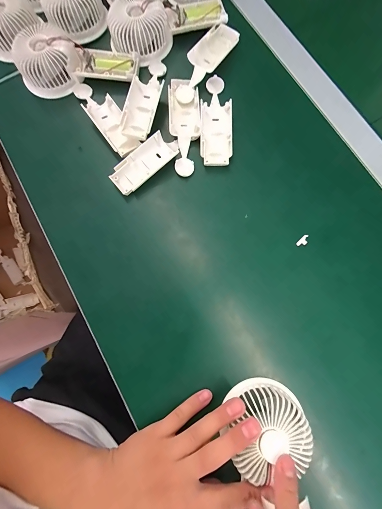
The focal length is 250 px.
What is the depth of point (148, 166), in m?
0.302
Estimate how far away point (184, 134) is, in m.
0.307
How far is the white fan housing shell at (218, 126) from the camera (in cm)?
32.0
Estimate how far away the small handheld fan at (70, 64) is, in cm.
32.6
